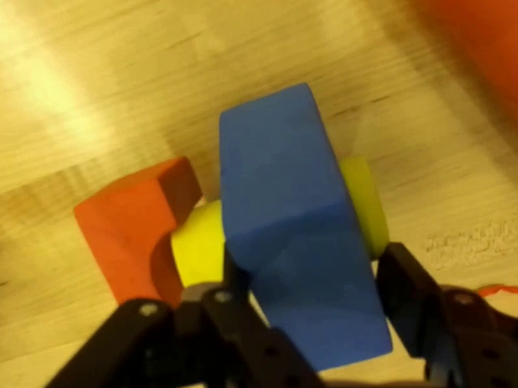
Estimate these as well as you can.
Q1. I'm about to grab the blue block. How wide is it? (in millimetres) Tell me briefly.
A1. The real width of the blue block is roughly 38 millimeters.

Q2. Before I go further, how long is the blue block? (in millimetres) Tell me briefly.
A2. The object referred to as the blue block is roughly 107 millimeters long.

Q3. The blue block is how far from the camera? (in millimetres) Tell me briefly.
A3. The camera is separated from the blue block by 137 millimeters.

